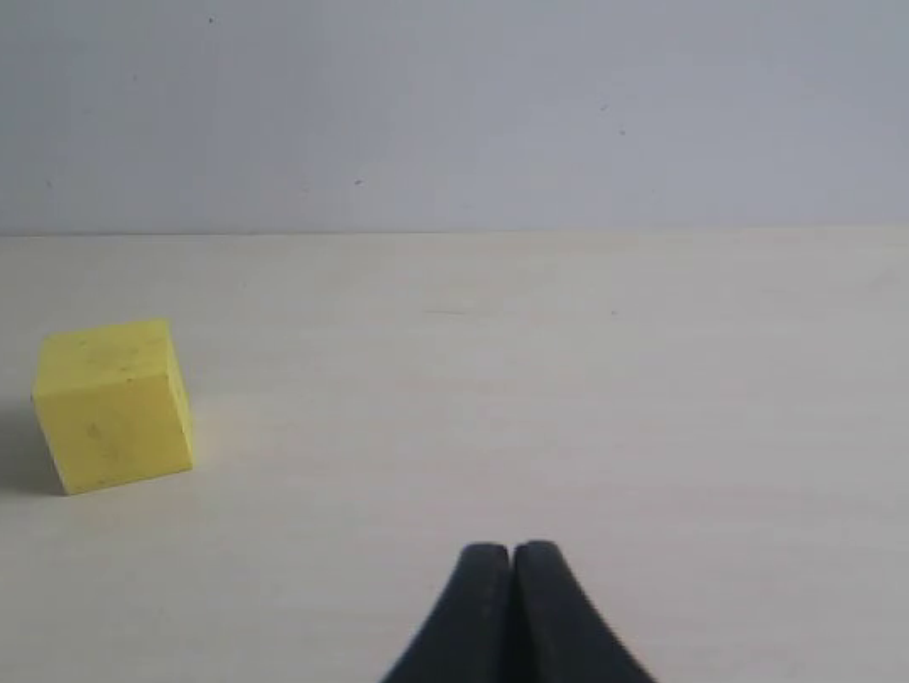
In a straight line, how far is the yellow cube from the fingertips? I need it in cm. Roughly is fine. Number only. 34
